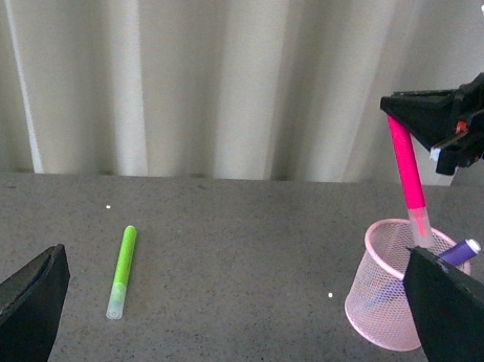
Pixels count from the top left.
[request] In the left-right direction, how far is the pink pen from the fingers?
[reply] 16.8 cm to the right
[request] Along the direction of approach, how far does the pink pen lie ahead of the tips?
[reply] roughly 22.2 cm
